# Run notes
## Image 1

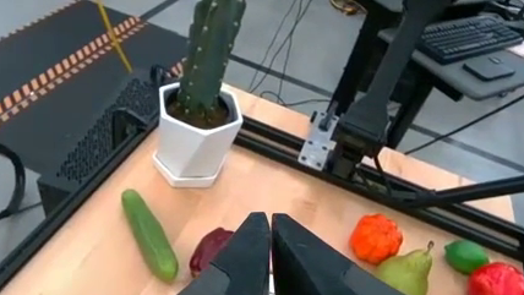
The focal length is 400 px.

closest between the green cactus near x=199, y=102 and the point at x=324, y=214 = green cactus near x=199, y=102
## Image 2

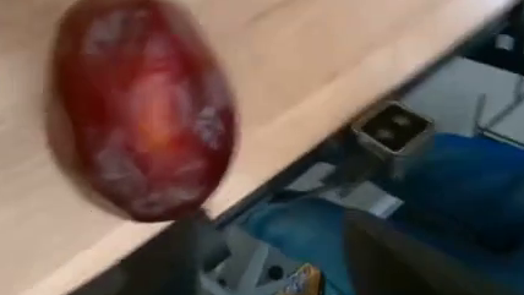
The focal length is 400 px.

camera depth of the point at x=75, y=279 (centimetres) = 22.4
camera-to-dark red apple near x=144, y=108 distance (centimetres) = 12.5
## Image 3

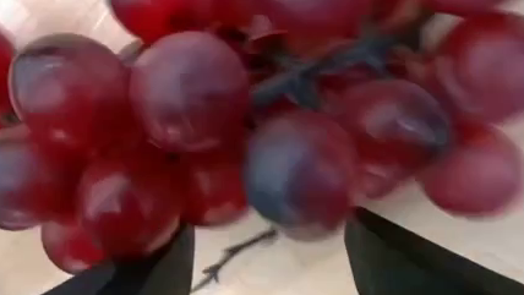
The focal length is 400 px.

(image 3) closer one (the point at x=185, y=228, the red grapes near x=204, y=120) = red grapes near x=204, y=120
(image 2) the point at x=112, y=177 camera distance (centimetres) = 13.3
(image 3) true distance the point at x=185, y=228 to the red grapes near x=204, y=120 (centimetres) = 3.4
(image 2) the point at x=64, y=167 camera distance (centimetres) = 14.5
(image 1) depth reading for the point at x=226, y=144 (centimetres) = 64.2
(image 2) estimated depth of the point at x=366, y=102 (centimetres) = 32.0
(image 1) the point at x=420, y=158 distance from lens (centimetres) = 236.6
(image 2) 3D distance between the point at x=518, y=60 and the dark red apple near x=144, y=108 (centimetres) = 68.1
